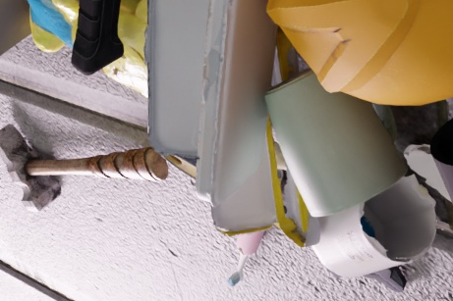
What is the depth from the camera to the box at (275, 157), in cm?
79.3
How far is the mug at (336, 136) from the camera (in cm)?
71.3
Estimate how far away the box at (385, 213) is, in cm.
75.9
